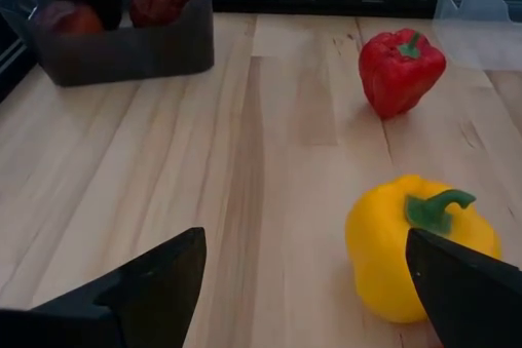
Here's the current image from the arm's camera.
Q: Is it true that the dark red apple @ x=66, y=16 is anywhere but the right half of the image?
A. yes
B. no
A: A
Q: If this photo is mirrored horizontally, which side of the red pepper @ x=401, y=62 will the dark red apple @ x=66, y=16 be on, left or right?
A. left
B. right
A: B
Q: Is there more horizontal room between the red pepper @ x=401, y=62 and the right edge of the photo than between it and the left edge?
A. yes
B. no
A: B
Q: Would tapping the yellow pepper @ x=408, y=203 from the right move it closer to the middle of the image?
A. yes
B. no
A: A
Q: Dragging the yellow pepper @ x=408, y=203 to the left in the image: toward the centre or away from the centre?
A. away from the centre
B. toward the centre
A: B
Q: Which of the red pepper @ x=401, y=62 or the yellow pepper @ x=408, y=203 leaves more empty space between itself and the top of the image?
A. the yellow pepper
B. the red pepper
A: A
